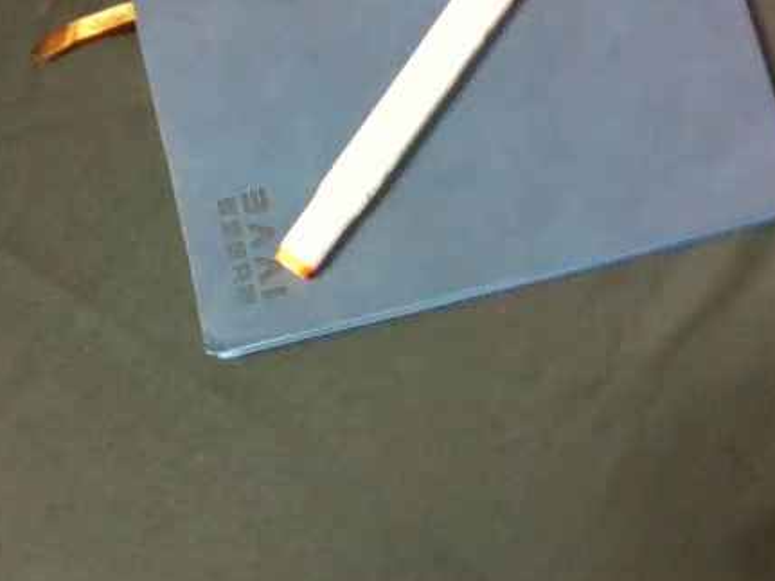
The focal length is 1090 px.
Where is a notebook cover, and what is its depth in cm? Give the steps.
Position in the image: (614, 126)
Edge pixels: (167, 157), (749, 15)
Size in the image = sqrt((749 - 167)^2 + (157 - 15)^2) = 599 px
Actual size: about 21.3 cm
Distance = focal length * actual size / size in the image = 1090 * 21.3 / 599 = 38.8 cm
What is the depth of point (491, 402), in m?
0.389
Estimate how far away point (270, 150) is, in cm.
39.3
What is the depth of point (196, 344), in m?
0.404
